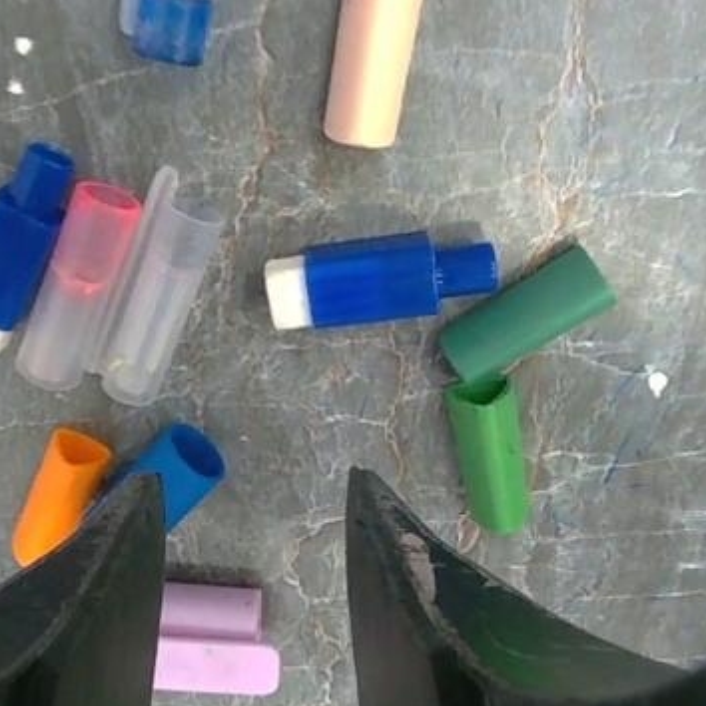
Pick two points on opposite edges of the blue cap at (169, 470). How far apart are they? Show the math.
Real span ≈ 1.5 cm
Opposite edges: (147, 449), (200, 501)
Span in the image = √((200 - 147)² + (501 - 449)²) = 74 px
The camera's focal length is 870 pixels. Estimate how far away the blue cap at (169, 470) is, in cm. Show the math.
Distance = focal length · real span / span in the image = 870 · 1.5 / 74 = 17.6 cm
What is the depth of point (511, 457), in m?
0.164
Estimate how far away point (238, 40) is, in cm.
14.6
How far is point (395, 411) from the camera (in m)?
0.173
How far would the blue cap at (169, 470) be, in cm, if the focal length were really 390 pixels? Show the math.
Distance = focal length · real span / span in the image = 390 · 1.5 / 74 = 7.9 cm
